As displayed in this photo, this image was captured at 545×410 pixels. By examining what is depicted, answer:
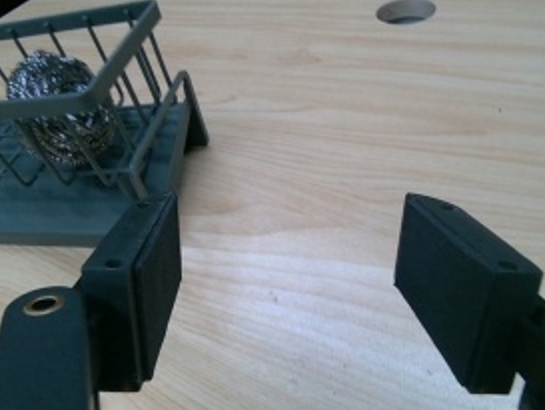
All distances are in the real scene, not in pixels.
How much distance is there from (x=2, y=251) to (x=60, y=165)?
87 mm

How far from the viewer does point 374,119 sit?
29.2 centimetres

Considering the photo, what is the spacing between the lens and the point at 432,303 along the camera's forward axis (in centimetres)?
9.2

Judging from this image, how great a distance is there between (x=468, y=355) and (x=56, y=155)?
21.3 centimetres

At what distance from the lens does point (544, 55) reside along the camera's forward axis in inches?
12.12

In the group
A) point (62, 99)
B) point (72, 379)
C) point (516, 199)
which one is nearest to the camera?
point (72, 379)

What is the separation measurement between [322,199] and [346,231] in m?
0.03

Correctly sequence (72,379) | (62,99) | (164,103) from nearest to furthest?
(72,379), (62,99), (164,103)

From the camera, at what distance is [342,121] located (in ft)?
0.97

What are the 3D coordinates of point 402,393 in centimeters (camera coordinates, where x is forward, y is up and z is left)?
(17.4, -7.5, -5.2)

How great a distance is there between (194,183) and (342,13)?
23.5 centimetres

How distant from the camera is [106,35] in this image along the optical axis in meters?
0.48

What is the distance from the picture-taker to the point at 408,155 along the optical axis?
263 mm

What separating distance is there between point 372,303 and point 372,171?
88 mm

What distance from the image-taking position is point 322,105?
1.027 feet

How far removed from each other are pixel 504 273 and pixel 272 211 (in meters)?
0.18

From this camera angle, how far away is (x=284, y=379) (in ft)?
0.61

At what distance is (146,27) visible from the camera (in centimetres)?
22.0

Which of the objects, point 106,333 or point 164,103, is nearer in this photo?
point 106,333

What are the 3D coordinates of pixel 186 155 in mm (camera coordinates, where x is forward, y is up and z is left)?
(302, 35, 60)

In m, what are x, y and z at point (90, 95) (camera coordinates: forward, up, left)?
(0.177, 0.046, 0.075)

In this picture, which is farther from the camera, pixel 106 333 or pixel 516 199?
pixel 516 199

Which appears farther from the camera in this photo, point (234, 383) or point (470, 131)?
point (470, 131)
